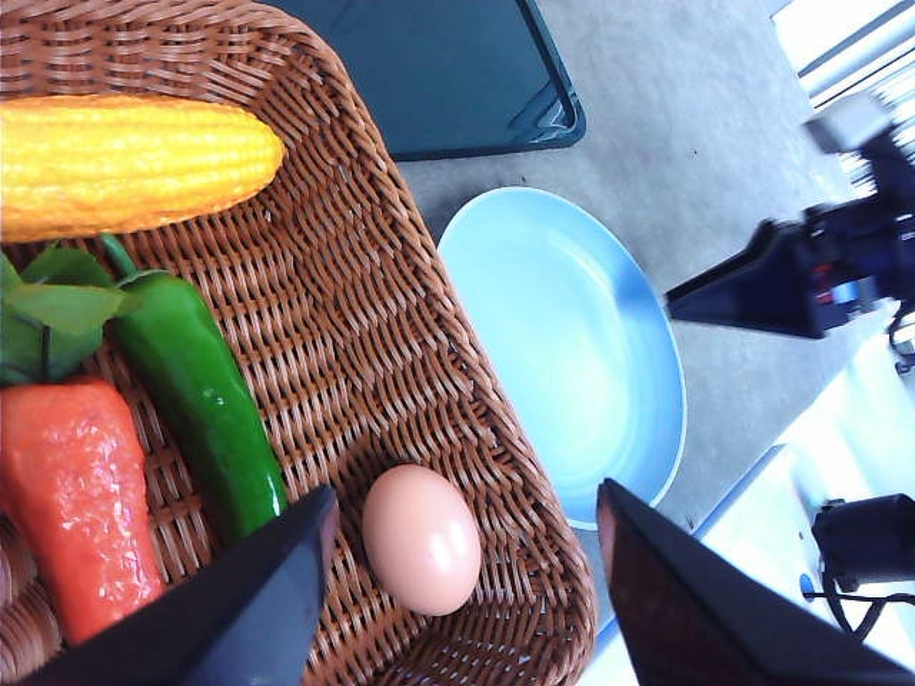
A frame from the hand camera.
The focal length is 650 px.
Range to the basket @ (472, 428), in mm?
275 mm
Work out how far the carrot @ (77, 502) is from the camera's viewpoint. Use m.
0.185 m
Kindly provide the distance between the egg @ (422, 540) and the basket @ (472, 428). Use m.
0.052 m
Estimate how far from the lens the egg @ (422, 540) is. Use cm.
24.6 cm
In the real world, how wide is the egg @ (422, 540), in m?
0.046 m
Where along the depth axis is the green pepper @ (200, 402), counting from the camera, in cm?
22.0 cm
